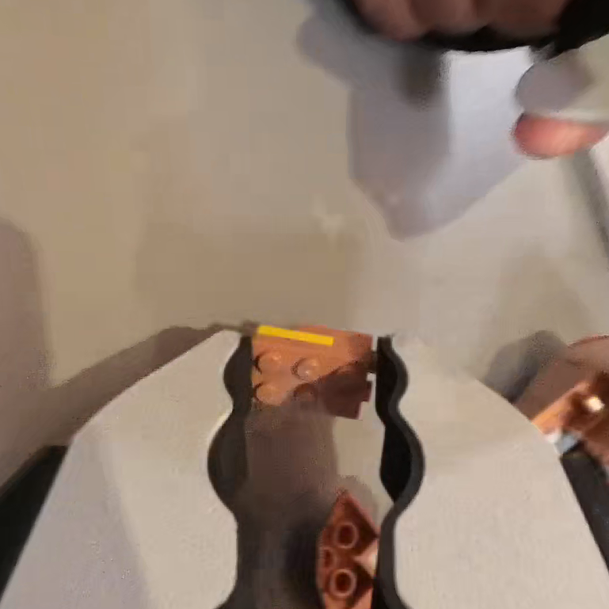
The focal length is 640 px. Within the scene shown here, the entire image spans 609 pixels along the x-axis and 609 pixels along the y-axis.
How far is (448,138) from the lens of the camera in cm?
22.2

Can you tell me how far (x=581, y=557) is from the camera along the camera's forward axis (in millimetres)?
74

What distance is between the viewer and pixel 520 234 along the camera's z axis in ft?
0.746

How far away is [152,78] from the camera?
0.174 metres

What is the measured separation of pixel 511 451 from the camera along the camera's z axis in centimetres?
9.3

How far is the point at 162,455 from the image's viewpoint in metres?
0.091

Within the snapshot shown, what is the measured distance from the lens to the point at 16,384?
13.7 cm

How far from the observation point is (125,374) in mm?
148
